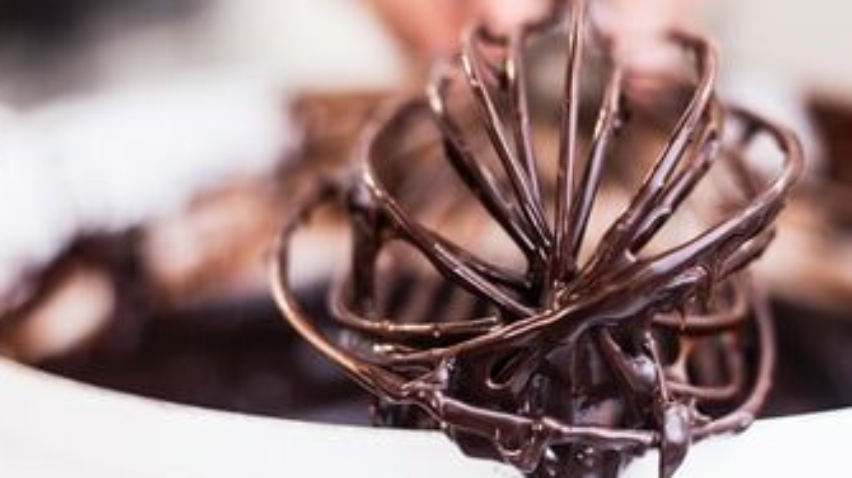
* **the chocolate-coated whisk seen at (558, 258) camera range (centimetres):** 37
